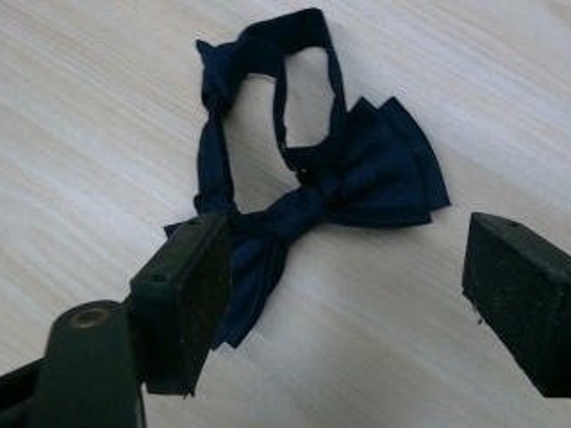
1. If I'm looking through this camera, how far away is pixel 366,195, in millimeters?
The camera is 150 mm from pixel 366,195.
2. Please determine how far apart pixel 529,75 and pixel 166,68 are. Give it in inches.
About 6.0 in, straight-line.
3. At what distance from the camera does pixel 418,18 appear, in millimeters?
The depth is 155 mm.
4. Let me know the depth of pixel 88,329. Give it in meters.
Close to 0.065 m.
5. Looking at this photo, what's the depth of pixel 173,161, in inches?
Depth: 6.8 in.
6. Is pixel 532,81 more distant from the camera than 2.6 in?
yes
